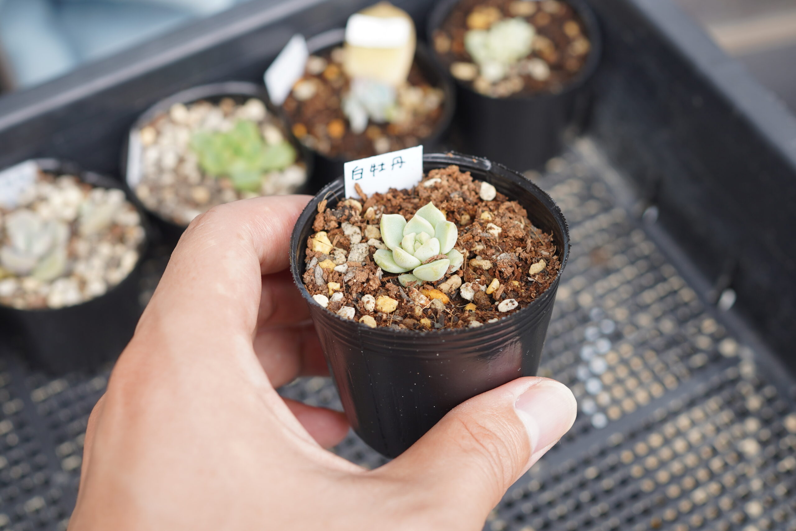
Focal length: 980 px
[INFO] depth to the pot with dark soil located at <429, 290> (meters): 0.26
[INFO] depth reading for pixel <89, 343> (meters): 0.36
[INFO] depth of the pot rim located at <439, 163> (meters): 0.29
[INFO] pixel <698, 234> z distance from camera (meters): 0.37
